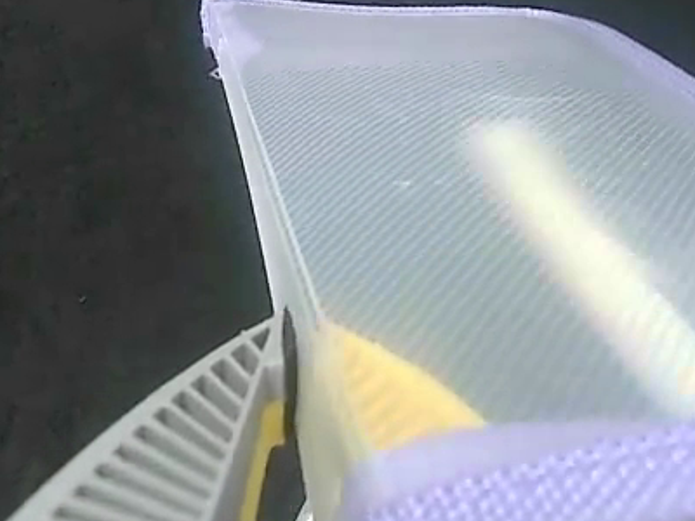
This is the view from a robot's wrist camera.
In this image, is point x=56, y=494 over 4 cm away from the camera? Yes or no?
Yes

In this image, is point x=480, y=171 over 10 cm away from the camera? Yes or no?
Yes

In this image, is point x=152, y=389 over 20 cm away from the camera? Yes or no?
Yes

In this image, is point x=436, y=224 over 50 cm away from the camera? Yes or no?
No

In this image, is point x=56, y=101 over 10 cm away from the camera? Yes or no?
Yes

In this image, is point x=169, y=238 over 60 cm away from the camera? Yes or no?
No

